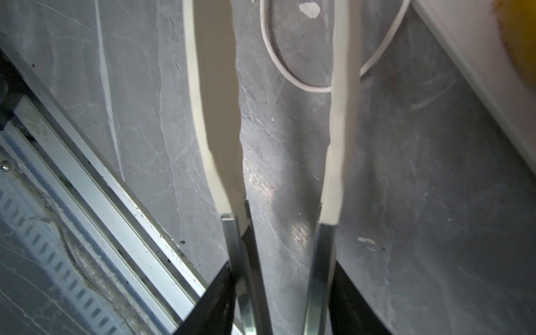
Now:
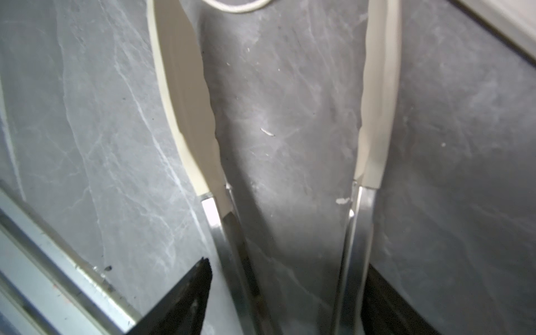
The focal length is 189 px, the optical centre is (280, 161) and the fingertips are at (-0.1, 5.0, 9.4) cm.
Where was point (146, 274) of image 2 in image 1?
[209, 252]
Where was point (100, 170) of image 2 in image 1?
[183, 173]
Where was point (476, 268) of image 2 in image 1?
[446, 305]
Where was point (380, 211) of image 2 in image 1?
[388, 253]
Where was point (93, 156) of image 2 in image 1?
[178, 161]
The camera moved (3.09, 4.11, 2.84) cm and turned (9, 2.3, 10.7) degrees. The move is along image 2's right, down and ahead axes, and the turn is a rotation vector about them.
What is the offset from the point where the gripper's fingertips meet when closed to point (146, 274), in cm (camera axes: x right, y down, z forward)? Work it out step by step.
Same point in image 1: (209, 252)
Lens distortion: small
Corrected for the turn = (209, 252) rotated by (-9, -2.3, -10.7) degrees = (216, 308)
Parallax in x = 216 - 146 = 70 px
Pixels from centre = 216 - 280 = -64 px
Depth = (focal length × move right - pixels from centre × move ahead) / parallax = (189 × 3.09 - (-64) × 2.84) / 70 = (584.01 - (-181.76)) / 70 = 765.77 / 70 = 10.9 cm
Right of the camera ≈ -7.8 cm
Down from the camera ≈ 6.1 cm
Offset = (right, down, depth) - fingertips = (-7.8, 6.1, 10.9) - (-0.1, 5.0, 9.4) = (-7.7, 1.1, 1.5) cm
Would the fingertips close on that exact spot? no
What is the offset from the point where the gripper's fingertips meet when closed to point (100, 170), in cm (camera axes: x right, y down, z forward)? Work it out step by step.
Same point in image 1: (183, 173)
Lens distortion: small
Corrected for the turn = (183, 173) rotated by (-9, -2.3, -10.7) degrees = (177, 224)
Parallax in x = 177 - 100 = 77 px
Pixels from centre = 177 - 280 = -103 px
Depth = (focal length × move right - pixels from centre × move ahead) / parallax = (189 × 3.09 - (-103) × 2.84) / 77 = (584.01 - (-292.52)) / 77 = 876.53 / 77 = 11.4 cm
Right of the camera = (x - centre x) × depth / focal length = (100 - 280) × 11.4 / 189 = -10.9 cm
Down from the camera = (y - centre y) × depth / focal length = (170 - 161) × 11.4 / 189 = 0.5 cm
Offset = (right, down, depth) - fingertips = (-10.9, 0.5, 11.4) - (-0.1, 5.0, 9.4) = (-10.8, -4.5, 2.0) cm
Would the fingertips close on that exact spot? no
